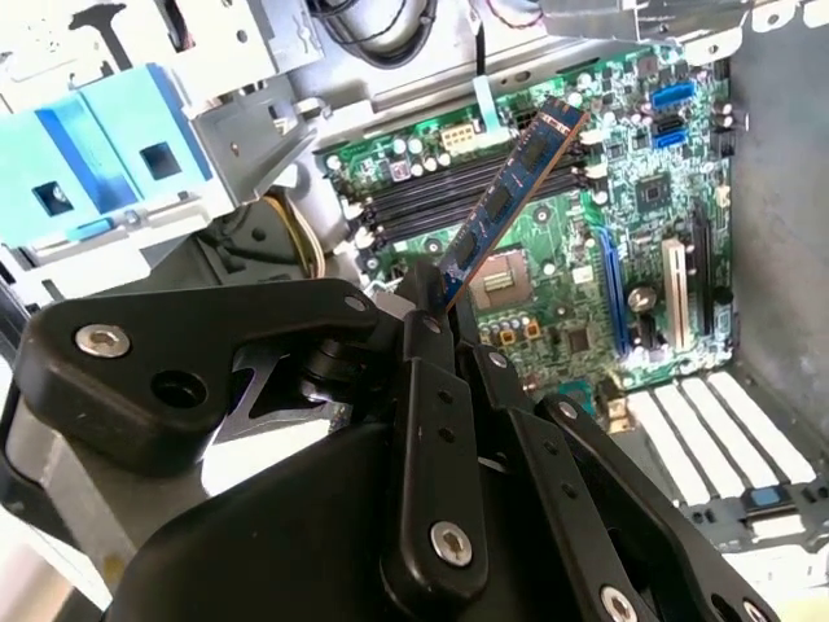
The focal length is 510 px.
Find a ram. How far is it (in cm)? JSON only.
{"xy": [512, 195], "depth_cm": 13.4}
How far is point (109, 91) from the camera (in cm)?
15.9
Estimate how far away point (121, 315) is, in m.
0.07
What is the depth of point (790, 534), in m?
0.28
